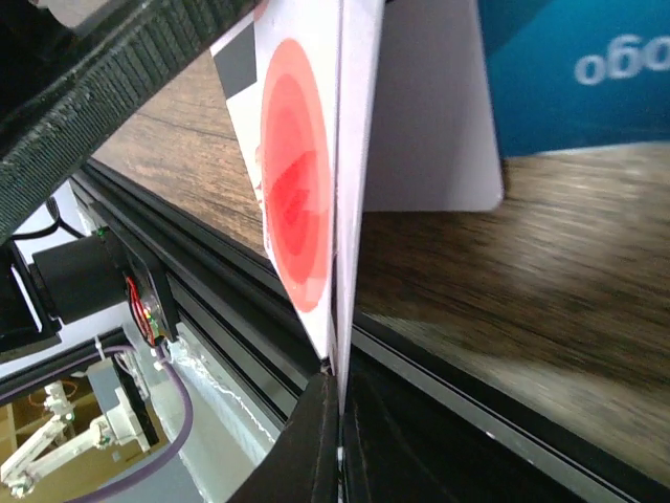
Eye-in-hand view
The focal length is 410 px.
Q: What is the distance between the camera and the spot at pixel <381, 419>? Give it in cm. Leave out the unit.
A: 7
Q: How much extra depth does the spot at pixel <34, 365> have over the spot at pixel <84, 172>? Give it in cm. Leave out the unit.
A: 21
Q: The spot at pixel <424, 248> closer than the spot at pixel <232, 293>? Yes or no?
A: Yes.
Q: Am I right that the spot at pixel <262, 305> is closer to the camera than the spot at pixel <304, 24>, or not? Yes or no?
A: No.
